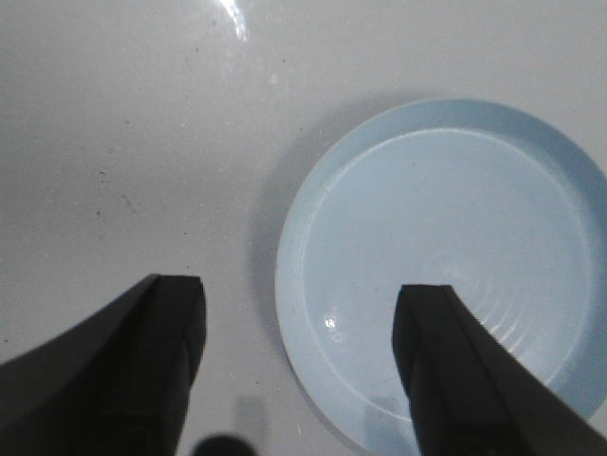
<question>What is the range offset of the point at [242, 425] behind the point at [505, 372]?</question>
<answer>162 millimeters</answer>
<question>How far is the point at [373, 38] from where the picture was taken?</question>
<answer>262 millimeters</answer>
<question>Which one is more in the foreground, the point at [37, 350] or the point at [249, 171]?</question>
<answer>The point at [37, 350]</answer>
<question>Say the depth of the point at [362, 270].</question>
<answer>251 millimeters</answer>
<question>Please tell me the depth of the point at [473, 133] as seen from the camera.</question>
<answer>261 millimeters</answer>
